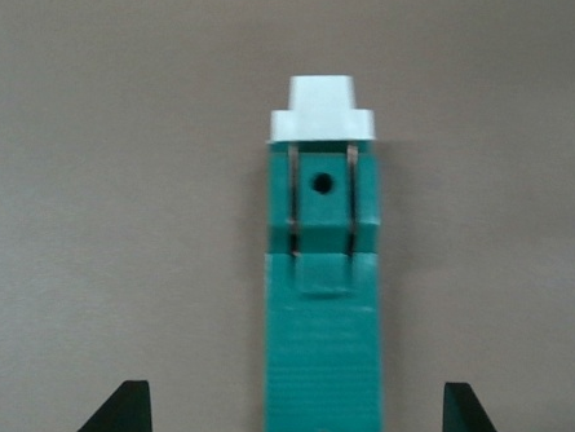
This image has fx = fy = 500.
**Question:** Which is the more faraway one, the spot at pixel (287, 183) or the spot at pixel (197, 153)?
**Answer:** I'd go with the spot at pixel (197, 153).

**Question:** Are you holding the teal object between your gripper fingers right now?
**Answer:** No, it is lying on the surface beyond your open fingers.

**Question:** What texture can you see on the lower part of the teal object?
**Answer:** It has fine horizontal ridges running across it.

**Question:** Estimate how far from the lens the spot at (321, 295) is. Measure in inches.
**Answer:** Roughly 7.4 inches.

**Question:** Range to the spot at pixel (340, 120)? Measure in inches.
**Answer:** 7.4 inches, roughly.

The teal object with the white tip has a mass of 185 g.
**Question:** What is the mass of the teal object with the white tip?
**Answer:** 185 g

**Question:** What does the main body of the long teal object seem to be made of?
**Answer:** It seems to be made of plastic.

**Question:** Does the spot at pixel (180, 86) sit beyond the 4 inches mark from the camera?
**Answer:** Yes.

